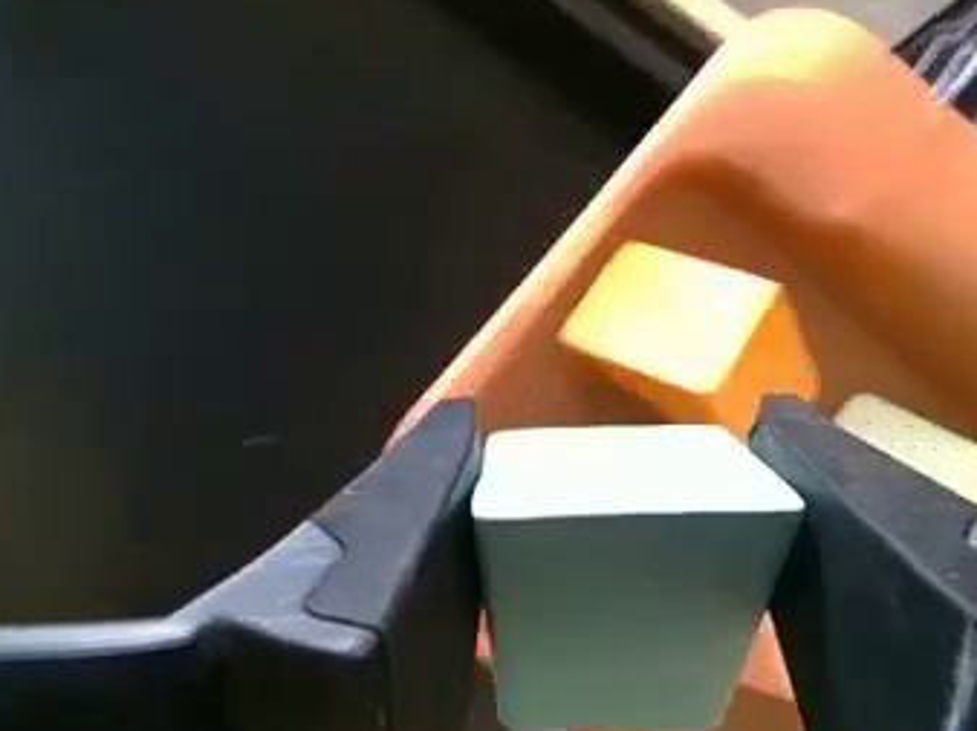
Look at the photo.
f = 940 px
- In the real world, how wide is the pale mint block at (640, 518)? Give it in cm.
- ~3 cm
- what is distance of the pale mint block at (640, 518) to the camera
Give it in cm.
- ~8 cm
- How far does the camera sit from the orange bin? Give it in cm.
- ~18 cm
